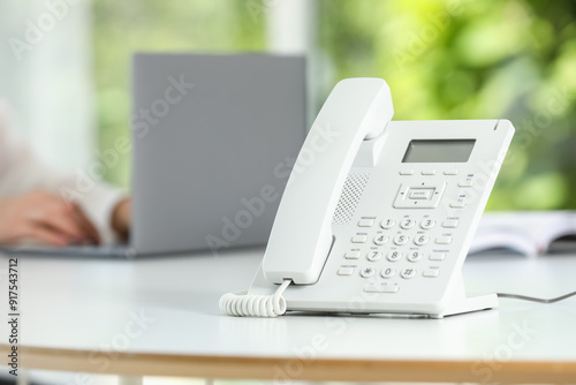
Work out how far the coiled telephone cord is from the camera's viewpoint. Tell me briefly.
Roughly 1.030 meters from the viewpoint.
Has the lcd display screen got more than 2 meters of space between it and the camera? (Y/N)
N
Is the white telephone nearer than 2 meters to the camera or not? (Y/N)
Y
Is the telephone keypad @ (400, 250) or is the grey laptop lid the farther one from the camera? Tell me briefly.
My answer is the grey laptop lid.
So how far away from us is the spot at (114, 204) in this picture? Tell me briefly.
It's about 1.644 meters away.
